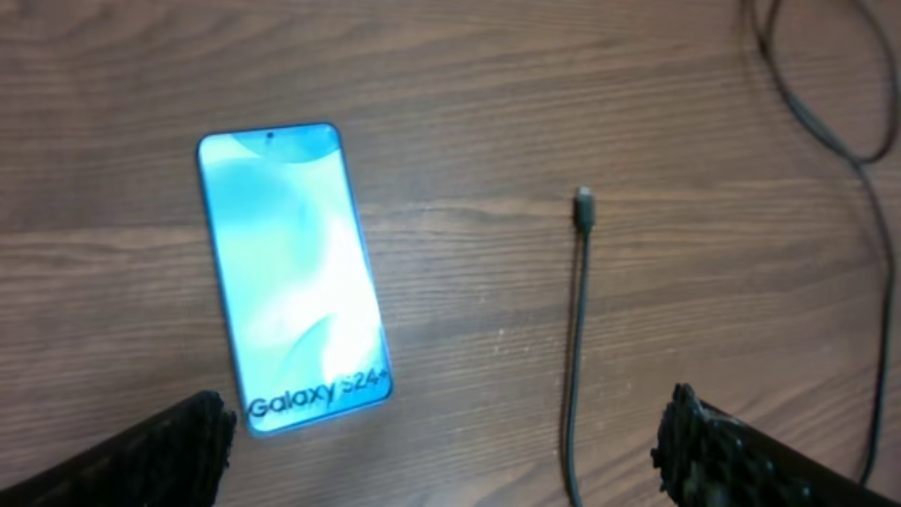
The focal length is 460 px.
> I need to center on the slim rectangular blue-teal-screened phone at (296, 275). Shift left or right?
left
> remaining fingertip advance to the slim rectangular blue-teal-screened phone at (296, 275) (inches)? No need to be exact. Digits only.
5
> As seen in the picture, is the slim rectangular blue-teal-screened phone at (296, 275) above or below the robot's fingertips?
above
